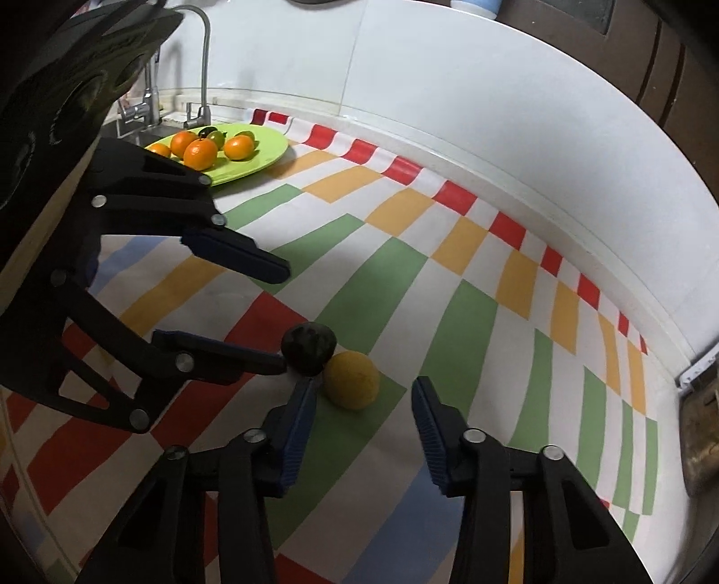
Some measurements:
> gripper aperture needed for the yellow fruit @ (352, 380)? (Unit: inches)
about 1.1in
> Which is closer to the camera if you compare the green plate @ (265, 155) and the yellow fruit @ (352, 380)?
the yellow fruit
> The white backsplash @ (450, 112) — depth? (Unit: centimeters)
about 26.1cm
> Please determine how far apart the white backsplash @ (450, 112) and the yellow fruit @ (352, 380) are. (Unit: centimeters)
about 32.1cm
